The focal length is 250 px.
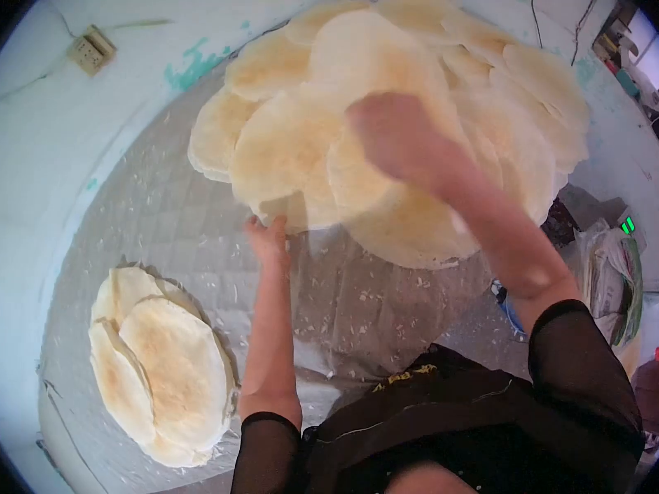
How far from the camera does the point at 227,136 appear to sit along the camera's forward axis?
0.535 m

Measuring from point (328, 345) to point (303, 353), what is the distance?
51mm

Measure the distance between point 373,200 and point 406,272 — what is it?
14.7 centimetres

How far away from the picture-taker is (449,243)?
0.430 m

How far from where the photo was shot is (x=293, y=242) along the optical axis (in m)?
0.483

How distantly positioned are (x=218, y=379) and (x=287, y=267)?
279 millimetres

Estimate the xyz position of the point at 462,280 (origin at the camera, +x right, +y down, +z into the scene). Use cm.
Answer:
(25.0, 6.4, 42.7)

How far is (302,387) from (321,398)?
4.2 centimetres

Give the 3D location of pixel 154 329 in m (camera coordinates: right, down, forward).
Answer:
(-0.401, 0.189, 0.455)

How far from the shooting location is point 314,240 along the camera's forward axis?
477mm

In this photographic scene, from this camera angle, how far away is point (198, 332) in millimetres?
456

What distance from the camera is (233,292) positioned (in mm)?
488

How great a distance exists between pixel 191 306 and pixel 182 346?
0.300 ft

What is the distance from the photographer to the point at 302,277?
0.471m

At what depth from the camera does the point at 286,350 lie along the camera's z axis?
0.330 m

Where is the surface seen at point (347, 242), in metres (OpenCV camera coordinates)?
(0.033, -0.009, 0.469)

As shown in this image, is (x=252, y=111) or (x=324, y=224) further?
(x=252, y=111)

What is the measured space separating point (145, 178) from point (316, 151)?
0.504 m

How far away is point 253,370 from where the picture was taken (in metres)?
0.294
